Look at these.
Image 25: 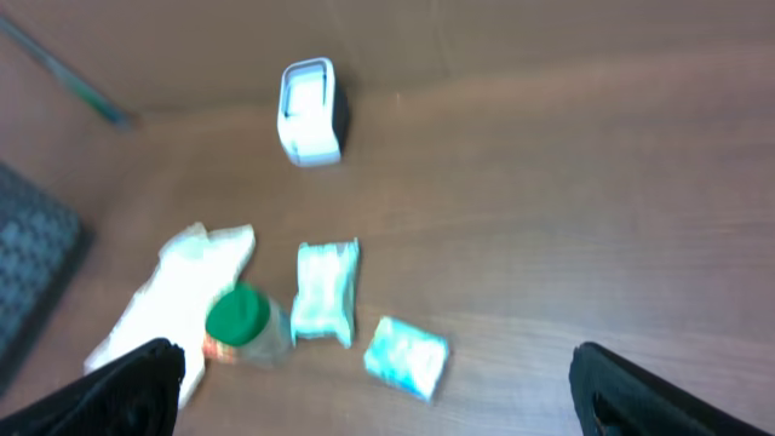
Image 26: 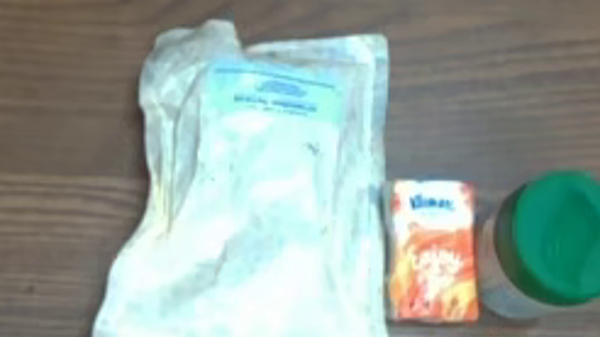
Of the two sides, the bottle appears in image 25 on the left.
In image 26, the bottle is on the right.
